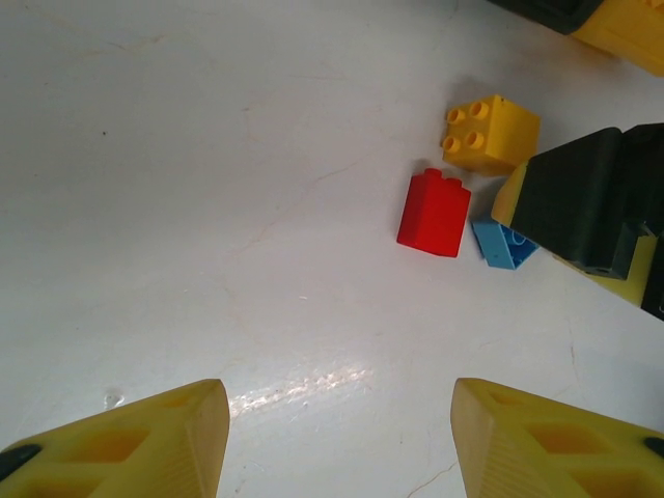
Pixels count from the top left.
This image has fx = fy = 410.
The yellow brick at pixel (492, 134) is how far from the camera? Round it. Use a full sentence. The yellow brick at pixel (492, 134) sits 21cm from the camera.
Teleop here, how wide is the yellow brick at pixel (492, 134) so I can set the jaws? Round it. Use a full sentence. The yellow brick at pixel (492, 134) is approximately 5cm in width.
What depth would a depth sensor at the camera report for the light blue lego at pixel (505, 249)? Round it. Use a full sentence. The depth of the light blue lego at pixel (505, 249) is 23cm.
